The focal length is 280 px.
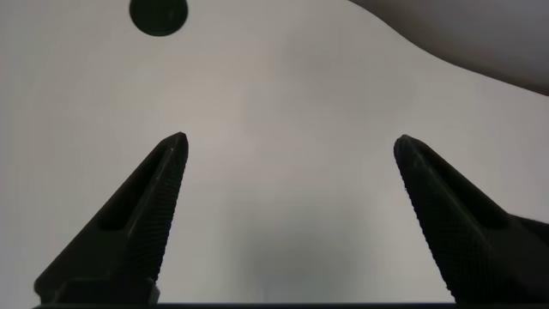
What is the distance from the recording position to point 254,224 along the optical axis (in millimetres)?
284

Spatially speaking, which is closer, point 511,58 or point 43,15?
point 43,15

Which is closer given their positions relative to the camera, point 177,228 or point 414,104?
point 177,228

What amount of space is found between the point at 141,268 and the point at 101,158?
0.781 ft

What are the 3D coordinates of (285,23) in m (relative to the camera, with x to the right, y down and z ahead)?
(0.018, -0.145, 0.309)

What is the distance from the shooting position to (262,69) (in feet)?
0.99

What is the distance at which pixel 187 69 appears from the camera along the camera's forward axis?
0.29 m

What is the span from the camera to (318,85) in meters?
0.31

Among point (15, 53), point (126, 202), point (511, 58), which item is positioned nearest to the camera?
point (126, 202)

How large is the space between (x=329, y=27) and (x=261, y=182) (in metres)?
0.19

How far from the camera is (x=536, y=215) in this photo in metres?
0.32

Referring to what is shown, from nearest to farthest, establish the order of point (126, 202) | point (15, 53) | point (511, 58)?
1. point (126, 202)
2. point (15, 53)
3. point (511, 58)

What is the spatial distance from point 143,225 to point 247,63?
25.2 cm

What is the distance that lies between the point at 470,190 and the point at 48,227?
33.0cm

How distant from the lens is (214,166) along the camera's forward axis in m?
0.28

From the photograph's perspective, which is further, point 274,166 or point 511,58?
point 511,58

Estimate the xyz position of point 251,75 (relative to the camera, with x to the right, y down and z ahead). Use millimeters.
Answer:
(-19, -85, 299)

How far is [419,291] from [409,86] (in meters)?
0.23

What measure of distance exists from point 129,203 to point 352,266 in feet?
0.88

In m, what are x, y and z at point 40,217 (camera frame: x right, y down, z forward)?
(-0.217, 0.061, 0.261)

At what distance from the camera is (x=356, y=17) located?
12.55 inches

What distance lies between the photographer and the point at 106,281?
0.06m

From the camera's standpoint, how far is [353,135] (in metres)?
0.31
